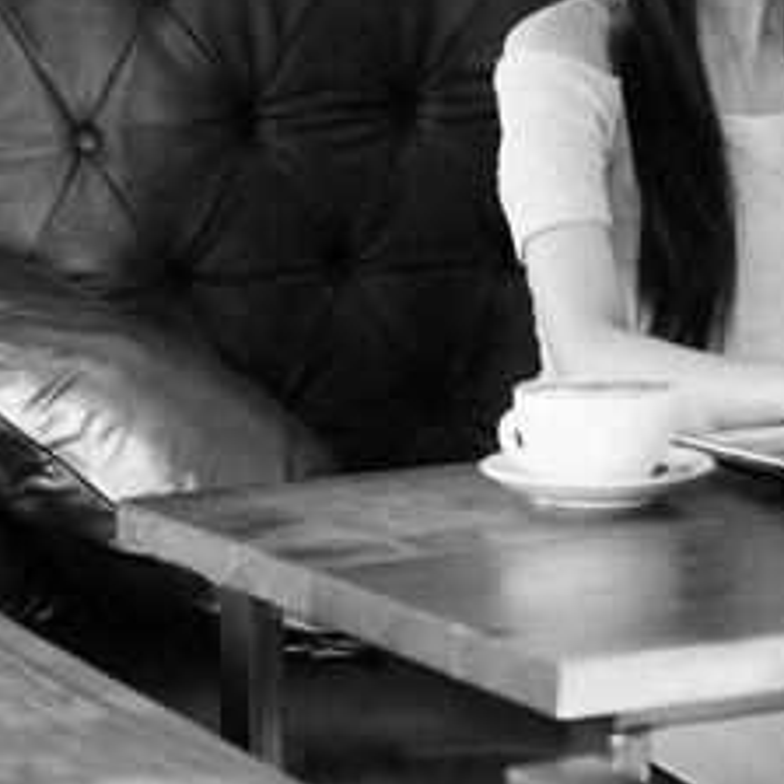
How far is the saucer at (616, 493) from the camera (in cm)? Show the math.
Edge pixels: (480, 475), (715, 464)
True span ≈ 12.8 cm
Span in pixels = √((715 − 480)² + (475 − 464)²) = 235 px
Focal length ≈ 3340 px
Depth = focal length × true span ÷ span in pixels = 3340 × 12.8 ÷ 235 = 181.9 cm
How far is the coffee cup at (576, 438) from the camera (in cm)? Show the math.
Edge pixels: (498, 430), (675, 435)
True span ≈ 9.6 cm
Span in pixels = √((675 − 498)² + (435 − 430)²) = 177 px
Depth = focal length × true span ÷ span in pixels = 3340 × 9.6 ÷ 177 = 181.2 cm
